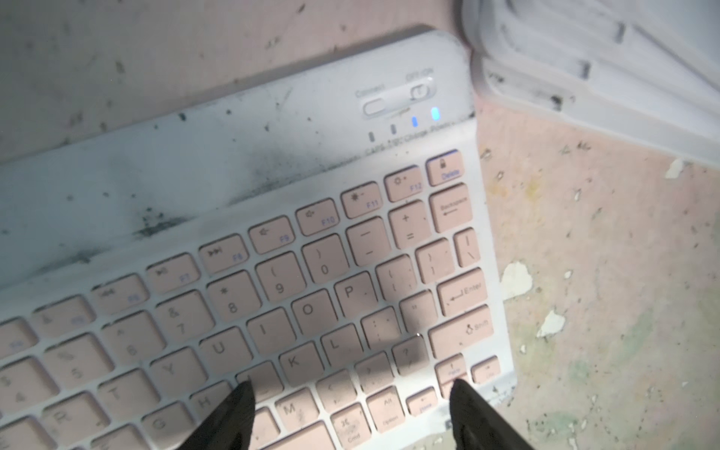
Operator: Answer this for the image: pixel 447,362 closer to the camera than pixel 156,218?
Robot: no
Operator: Tell me the distance from the camera to pixel 113,165. I need it in m. Reply in plain English.
Robot: Looks like 0.076 metres.
Operator: Estimate how far from the lens pixel 240,258 is. I need it in m. Reply in plain English.
Robot: Its depth is about 0.087 metres.
Operator: Please give distance of pixel 156,218 from pixel 240,258. I need it in m. Reply in plain English.
Robot: I'd say 0.028 metres.
Operator: How far from the camera would you say pixel 341,101 is (m)? Reply in plain English.
Robot: Pixel 341,101 sits about 0.084 metres away.
Operator: Measure how far pixel 113,165 and pixel 341,101 are from each other. I need it in m. Reply in plain English.
Robot: Around 0.072 metres, point to point.
Operator: Distance of pixel 185,314 from the lens (m)? Reply in plain English.
Robot: About 0.086 metres.
